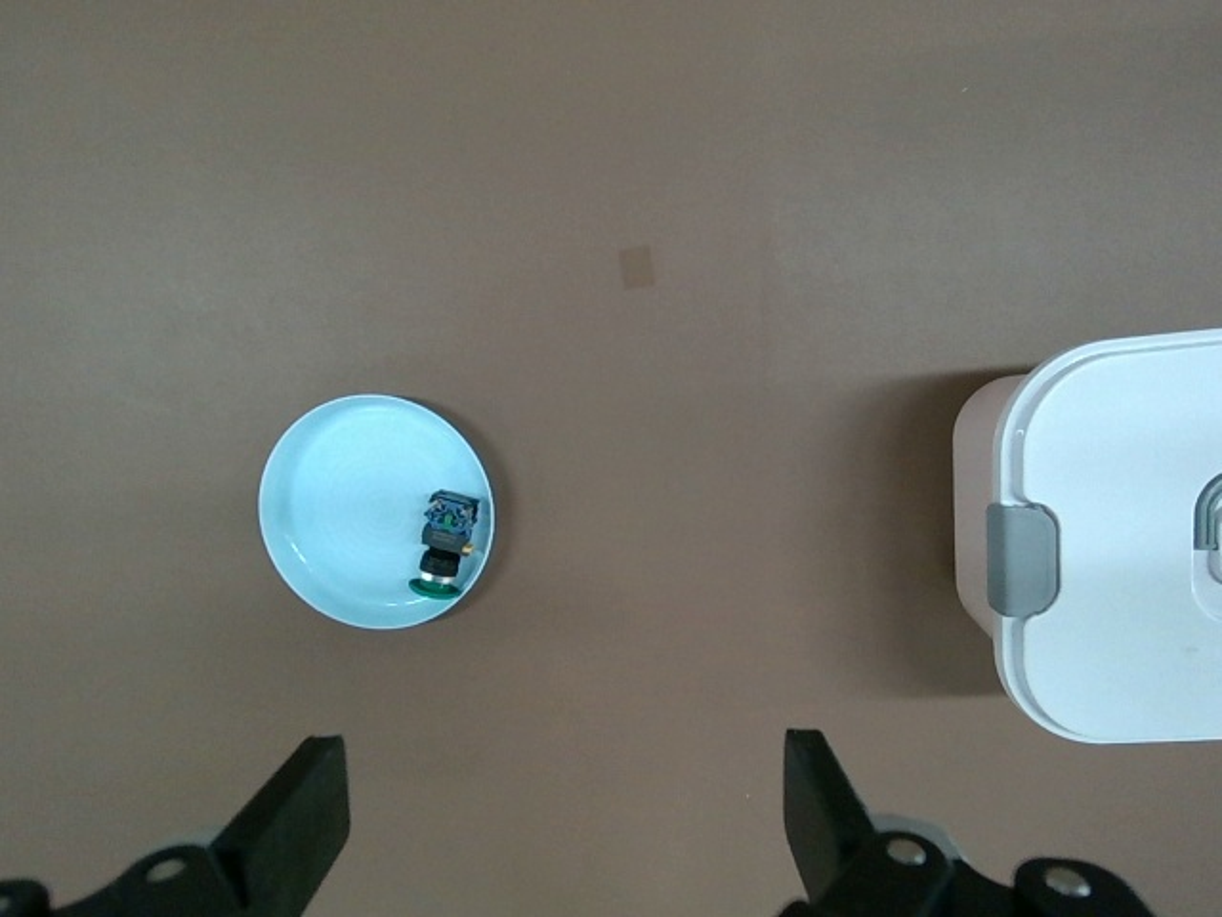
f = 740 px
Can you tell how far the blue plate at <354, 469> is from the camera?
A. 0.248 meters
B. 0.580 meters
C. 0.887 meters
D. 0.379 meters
B
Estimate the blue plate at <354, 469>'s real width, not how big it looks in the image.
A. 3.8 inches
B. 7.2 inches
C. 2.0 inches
B
